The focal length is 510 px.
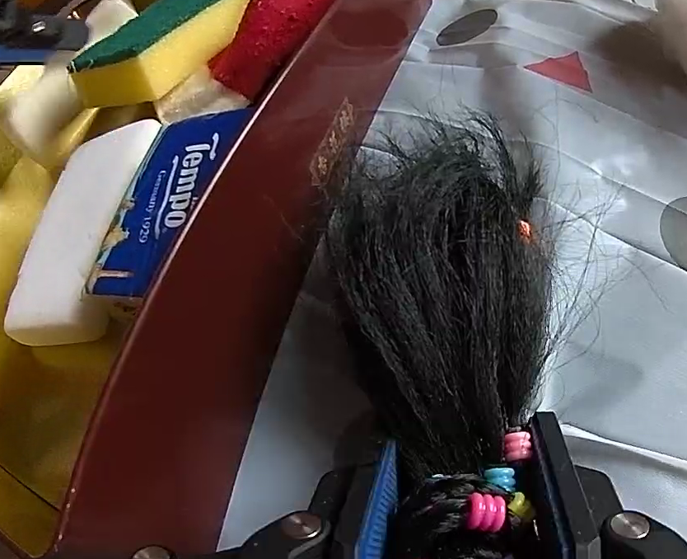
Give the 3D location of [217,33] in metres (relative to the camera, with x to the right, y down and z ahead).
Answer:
(-0.067, -0.117, 0.221)

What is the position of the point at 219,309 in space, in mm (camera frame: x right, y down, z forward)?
(-29, 7, 116)

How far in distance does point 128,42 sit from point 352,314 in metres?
0.182

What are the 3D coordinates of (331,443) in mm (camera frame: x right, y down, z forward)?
(-4, 42, 126)

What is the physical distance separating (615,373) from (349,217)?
0.079m

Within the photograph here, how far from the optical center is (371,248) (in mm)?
123

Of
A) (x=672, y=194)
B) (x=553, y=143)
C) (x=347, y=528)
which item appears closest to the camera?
(x=347, y=528)

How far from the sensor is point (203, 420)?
114 millimetres

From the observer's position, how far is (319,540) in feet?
0.252

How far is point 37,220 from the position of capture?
233mm

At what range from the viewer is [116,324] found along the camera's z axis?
0.165 metres

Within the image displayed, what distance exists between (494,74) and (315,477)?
15.6cm

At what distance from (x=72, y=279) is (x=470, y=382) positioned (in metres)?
0.144

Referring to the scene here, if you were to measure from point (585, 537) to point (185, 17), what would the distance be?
0.788 feet

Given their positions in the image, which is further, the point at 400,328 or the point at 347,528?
the point at 400,328

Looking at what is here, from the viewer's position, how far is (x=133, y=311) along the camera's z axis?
0.485 ft

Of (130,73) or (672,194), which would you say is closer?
(672,194)

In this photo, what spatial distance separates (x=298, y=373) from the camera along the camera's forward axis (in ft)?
0.455

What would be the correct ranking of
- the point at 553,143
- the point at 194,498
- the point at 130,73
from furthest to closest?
the point at 130,73 → the point at 553,143 → the point at 194,498

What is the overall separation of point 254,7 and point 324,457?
180mm

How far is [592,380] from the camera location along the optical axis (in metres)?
0.114

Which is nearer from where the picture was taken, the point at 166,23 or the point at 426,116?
the point at 426,116

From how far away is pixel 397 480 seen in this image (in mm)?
104
